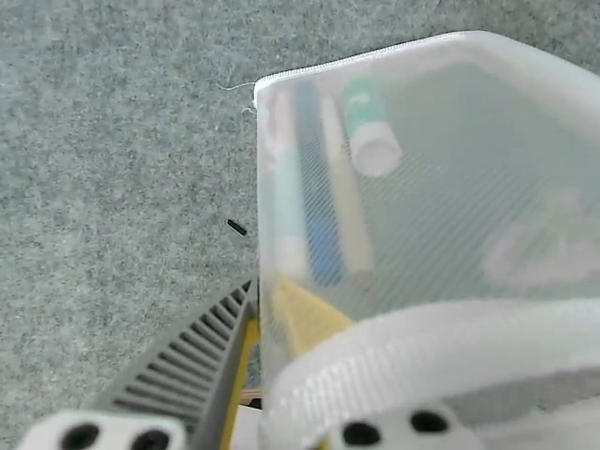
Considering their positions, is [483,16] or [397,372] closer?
[397,372]

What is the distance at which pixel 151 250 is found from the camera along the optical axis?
247 millimetres

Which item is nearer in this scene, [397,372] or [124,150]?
[397,372]

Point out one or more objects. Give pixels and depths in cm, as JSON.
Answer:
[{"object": "pouch", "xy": [422, 187], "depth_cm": 19.9}]

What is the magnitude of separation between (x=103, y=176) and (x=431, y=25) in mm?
206

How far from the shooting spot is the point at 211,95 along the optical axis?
0.781ft

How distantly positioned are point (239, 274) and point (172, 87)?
113 millimetres

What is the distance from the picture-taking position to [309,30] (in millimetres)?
238

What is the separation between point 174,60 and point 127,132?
4.8 centimetres

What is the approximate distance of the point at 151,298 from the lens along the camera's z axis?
25.1cm

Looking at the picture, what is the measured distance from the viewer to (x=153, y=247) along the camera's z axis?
247 mm

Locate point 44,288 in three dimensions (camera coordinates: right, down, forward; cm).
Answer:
(-14.1, 3.9, 24.5)

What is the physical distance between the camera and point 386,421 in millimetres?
73

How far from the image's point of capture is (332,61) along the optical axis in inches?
9.47

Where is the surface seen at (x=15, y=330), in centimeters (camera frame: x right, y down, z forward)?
(-15.9, 6.4, 24.8)

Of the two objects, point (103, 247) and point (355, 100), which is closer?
point (355, 100)

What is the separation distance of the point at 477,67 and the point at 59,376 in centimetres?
29.3

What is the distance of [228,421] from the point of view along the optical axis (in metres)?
0.088
